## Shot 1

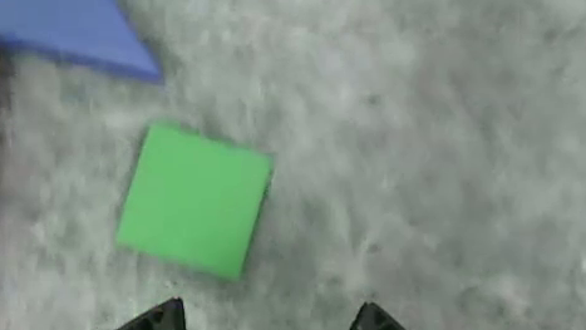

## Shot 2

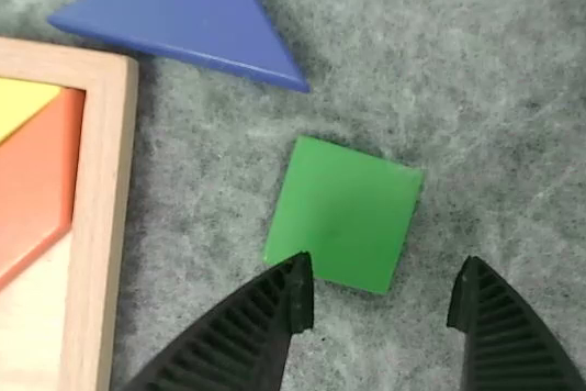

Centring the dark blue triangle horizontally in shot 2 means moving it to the right.
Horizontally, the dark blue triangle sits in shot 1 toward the left.
